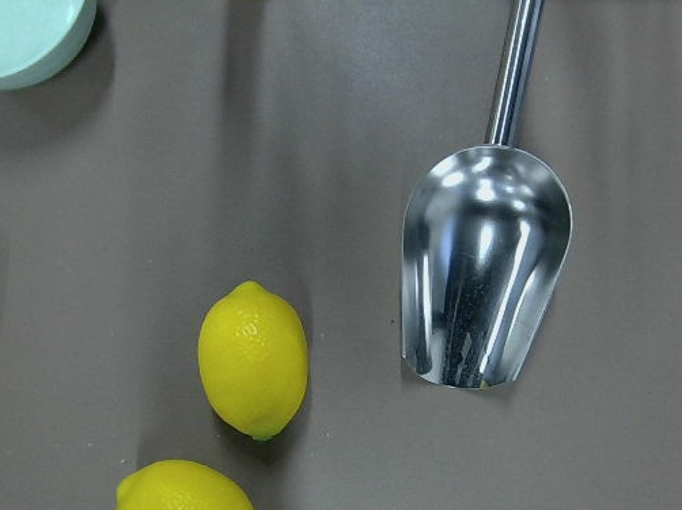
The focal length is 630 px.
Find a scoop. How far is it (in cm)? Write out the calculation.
Pixel: (488, 216)
Opposite edges: (432, 168), (571, 215)
Size in the image = √((571 - 432)² + (215 - 168)²) = 147 px
True size ≈ 8.4 cm
Depth = focal length · true size / size in the image = 630 · 8.4 / 147 = 36.0 cm
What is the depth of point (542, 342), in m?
0.397
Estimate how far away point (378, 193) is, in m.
0.416
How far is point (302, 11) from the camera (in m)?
0.433
